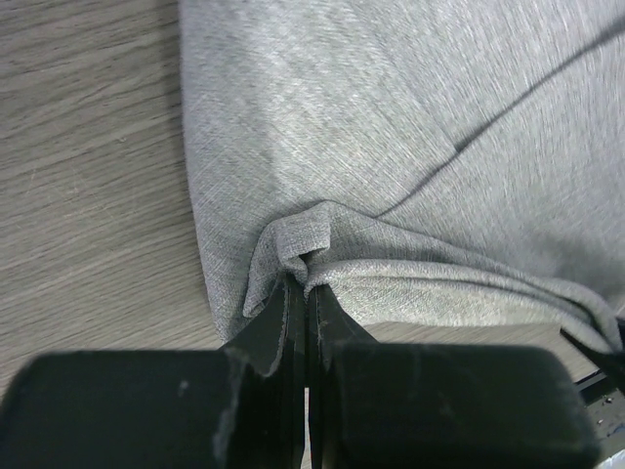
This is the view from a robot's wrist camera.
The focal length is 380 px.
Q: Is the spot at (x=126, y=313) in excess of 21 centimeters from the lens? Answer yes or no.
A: no
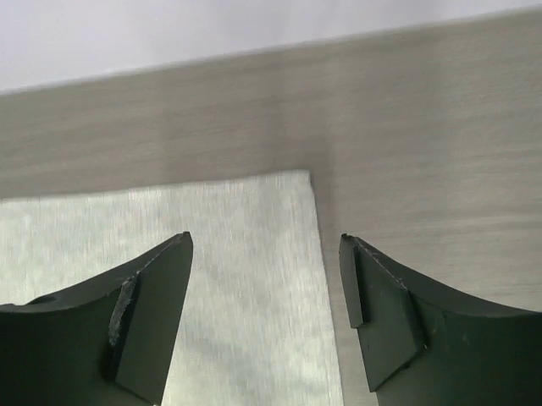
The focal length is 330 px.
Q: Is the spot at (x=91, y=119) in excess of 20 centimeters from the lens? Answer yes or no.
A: yes
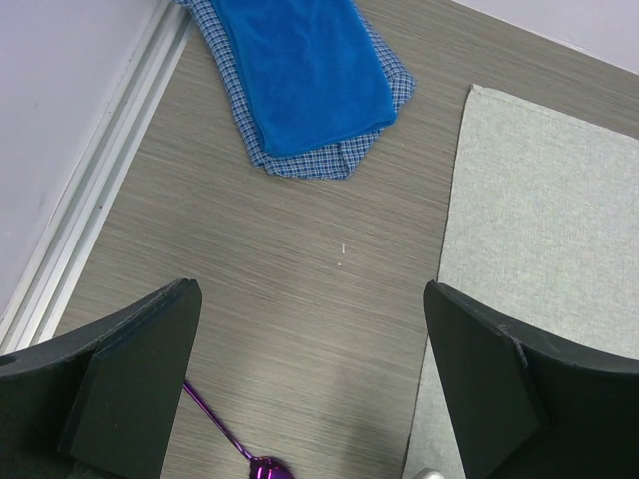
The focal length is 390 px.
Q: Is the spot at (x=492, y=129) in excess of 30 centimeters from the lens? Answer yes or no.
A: yes
